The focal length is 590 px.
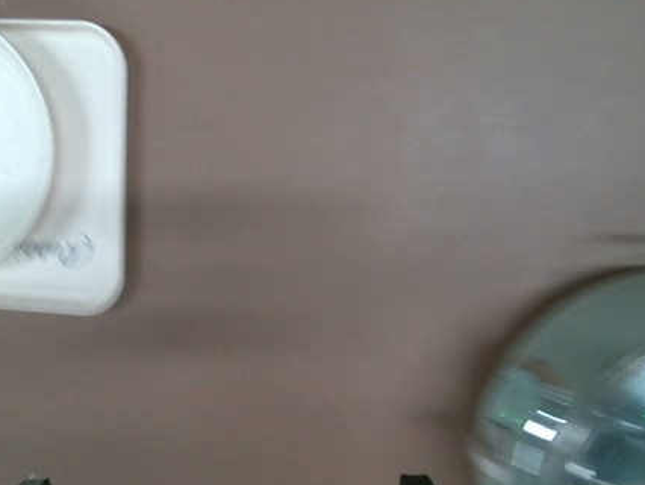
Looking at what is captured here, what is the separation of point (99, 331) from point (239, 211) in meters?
0.15

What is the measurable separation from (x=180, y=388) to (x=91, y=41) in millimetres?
277

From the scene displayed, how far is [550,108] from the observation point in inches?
17.01

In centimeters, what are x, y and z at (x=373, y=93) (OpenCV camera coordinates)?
(3.6, -10.7, 43.4)

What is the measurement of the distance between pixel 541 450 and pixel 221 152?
293 millimetres

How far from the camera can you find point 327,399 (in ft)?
1.51

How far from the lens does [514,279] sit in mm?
446

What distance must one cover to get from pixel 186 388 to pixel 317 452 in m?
0.12

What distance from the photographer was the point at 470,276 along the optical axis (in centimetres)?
44.7

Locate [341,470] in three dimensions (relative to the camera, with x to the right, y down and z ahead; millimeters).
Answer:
(15, 184, 468)

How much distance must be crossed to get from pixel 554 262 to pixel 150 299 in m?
0.31

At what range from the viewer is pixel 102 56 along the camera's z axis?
0.43 m

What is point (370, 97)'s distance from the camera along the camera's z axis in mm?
434

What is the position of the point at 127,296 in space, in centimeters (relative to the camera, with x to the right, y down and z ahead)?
(-15.6, 4.3, 45.6)

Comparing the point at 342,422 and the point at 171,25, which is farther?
the point at 342,422

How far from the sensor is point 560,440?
0.34m

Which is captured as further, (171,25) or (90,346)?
(90,346)

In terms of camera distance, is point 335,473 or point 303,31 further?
point 335,473

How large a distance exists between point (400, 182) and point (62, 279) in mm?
275

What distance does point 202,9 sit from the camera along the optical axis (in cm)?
43.0

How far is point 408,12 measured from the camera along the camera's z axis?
42.7 cm
